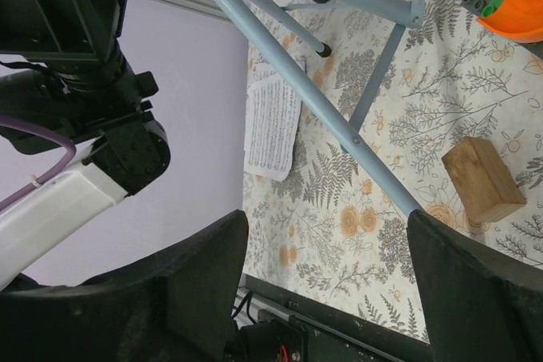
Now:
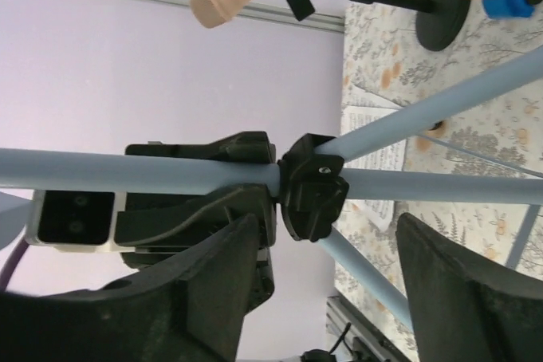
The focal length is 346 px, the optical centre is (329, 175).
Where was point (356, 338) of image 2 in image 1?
[261, 310]
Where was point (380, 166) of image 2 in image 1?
[281, 123]
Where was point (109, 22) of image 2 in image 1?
out of view
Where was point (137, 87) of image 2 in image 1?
hidden
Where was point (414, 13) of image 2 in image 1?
out of view
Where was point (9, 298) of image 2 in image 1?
on the gripper
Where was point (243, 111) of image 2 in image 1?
hidden
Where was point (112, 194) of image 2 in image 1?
out of view
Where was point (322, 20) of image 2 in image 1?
hidden
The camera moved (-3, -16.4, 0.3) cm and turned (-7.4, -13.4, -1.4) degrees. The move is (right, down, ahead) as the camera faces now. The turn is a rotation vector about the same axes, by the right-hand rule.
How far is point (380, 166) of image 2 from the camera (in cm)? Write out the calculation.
Match in image 1: (281, 123)
Lens distortion: small
With the camera's turn undone = (281, 123) rotated by (7.4, 13.4, 1.4) degrees = (364, 76)
Parallax in y = 76 - 166 = -90 px
Pixels from centre = 76 - 175 = -99 px
Depth = (focal length × move down - pixels from centre × move ahead) / parallax = (346 × (-16.4) - (-99) × 0.3) / (-90) = (-5674.4 - (-29.7)) / (-90) = -5644.7 / (-90) = 62.7 cm
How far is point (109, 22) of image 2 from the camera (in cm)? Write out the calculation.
Match in image 1: out of view, so can't triangulate
Estimated depth ≈ 76.1 cm
